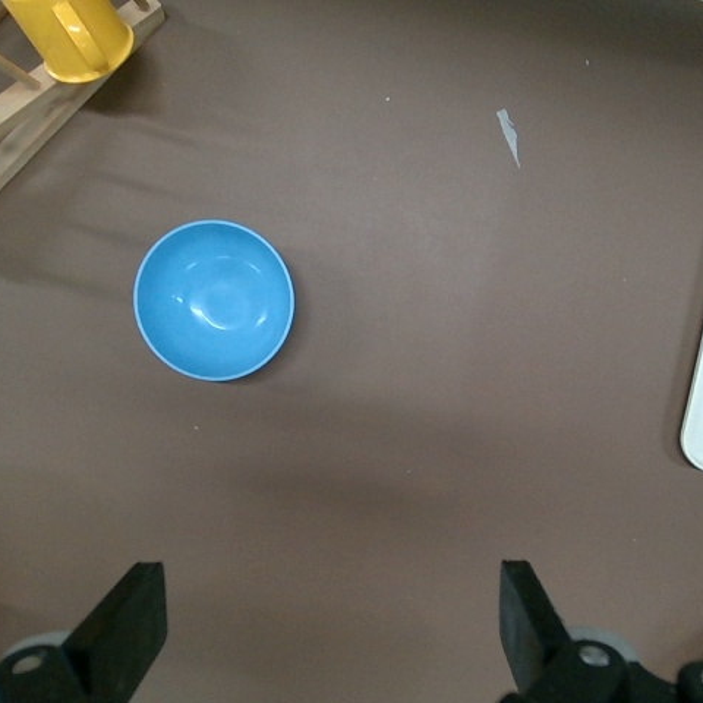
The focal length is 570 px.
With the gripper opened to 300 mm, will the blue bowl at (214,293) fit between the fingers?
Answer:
yep
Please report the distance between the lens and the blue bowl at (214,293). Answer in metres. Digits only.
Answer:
0.514
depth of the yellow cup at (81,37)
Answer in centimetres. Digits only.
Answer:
40.7
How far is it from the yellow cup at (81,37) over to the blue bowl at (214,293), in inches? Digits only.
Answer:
8.5
